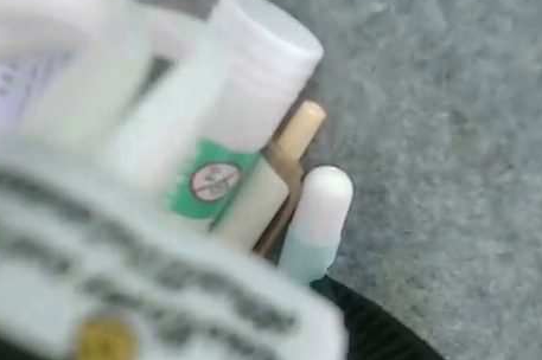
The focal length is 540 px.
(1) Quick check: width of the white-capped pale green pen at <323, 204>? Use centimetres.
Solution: I'd say 1.0 centimetres.
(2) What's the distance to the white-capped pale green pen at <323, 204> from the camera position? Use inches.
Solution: It's 4.2 inches away.
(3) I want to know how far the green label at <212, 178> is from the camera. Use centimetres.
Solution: Approximately 9.8 centimetres.
